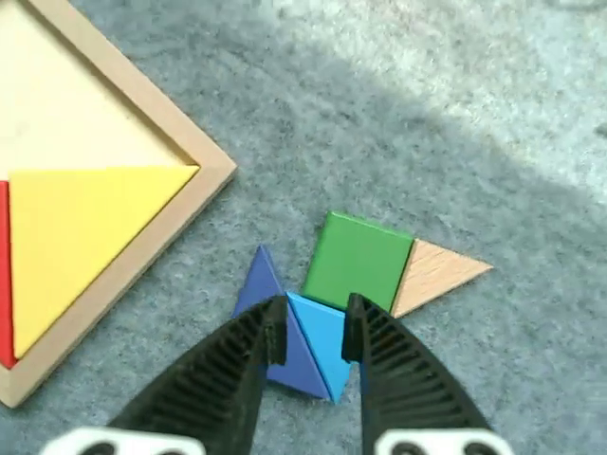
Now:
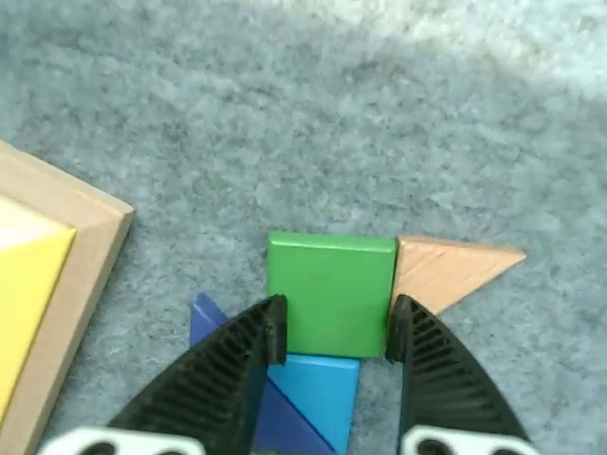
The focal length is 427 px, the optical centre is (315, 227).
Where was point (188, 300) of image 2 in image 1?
[250, 248]
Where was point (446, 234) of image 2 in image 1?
[444, 245]
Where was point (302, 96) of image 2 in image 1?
[373, 128]
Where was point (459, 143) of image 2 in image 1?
[463, 185]
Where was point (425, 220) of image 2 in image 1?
[431, 231]
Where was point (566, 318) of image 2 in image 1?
[514, 328]
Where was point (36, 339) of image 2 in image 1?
[130, 242]
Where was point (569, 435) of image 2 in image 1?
[505, 430]
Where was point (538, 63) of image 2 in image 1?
[517, 149]
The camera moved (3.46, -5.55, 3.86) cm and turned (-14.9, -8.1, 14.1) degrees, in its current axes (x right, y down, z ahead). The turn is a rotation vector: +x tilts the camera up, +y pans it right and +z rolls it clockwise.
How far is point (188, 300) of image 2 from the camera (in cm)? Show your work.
Same point in image 1: (250, 248)
Lens distortion: small
With the camera's turn undone = (250, 248) rotated by (14.9, 8.1, -14.1) degrees = (303, 145)
Parallax in y = 145 − 300 = -155 px
Pixels from centre = 145 − 227 = -82 px
Depth = (focal length × move down − pixels from centre × move ahead) / parallax = (427 × (-5.55) − (-82) × 3.86) / (-155) = (-2369.85 − (-316.52)) / (-155) = -2053.33 / (-155) = 13.2 cm
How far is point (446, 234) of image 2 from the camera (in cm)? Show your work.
Same point in image 1: (444, 245)
Lens distortion: small
With the camera's turn undone = (444, 245) rotated by (14.9, 8.1, -14.1) degrees = (505, 88)
Parallax in y = 88 − 234 = -146 px
Pixels from centre = 88 − 227 = -139 px
Depth = (focal length × move down − pixels from centre × move ahead) / parallax = (427 × (-5.55) − (-139) × 3.86) / (-146) = (-2369.85 − (-536.54)) / (-146) = -1833.31 / (-146) = 12.6 cm
